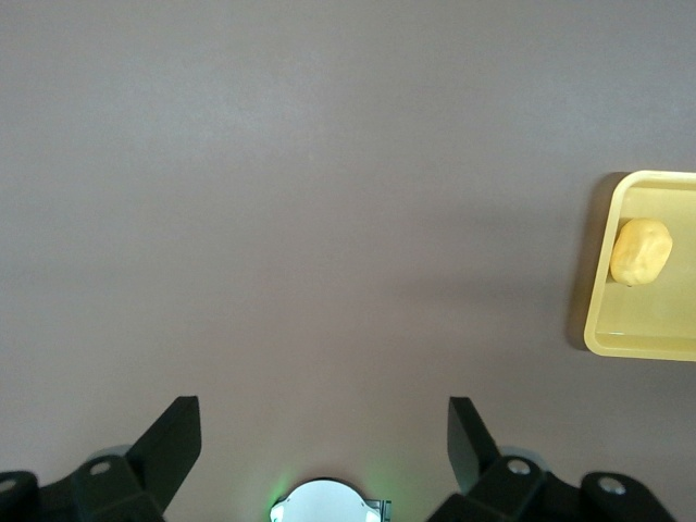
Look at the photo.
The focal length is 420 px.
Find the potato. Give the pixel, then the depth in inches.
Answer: (639, 251), 21 in
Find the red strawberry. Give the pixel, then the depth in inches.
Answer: This photo doesn't show any red strawberry.
